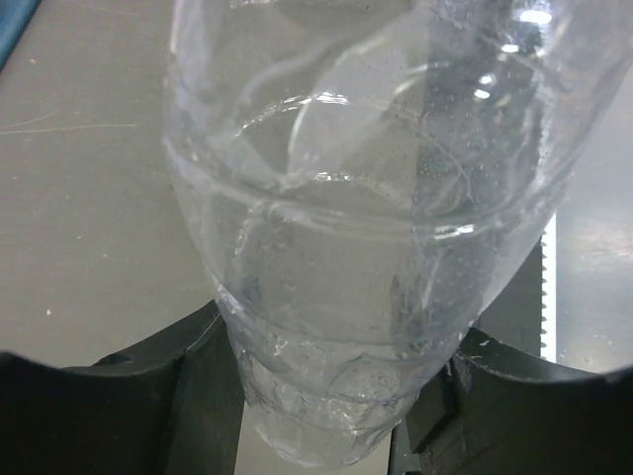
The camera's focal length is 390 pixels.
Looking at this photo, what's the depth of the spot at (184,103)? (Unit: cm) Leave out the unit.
35.1
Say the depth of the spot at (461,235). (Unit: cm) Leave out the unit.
31.6
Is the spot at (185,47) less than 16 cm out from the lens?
No
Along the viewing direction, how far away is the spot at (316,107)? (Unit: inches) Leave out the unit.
13.4
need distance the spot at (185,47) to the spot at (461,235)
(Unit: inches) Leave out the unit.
12.0
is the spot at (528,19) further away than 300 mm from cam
Yes
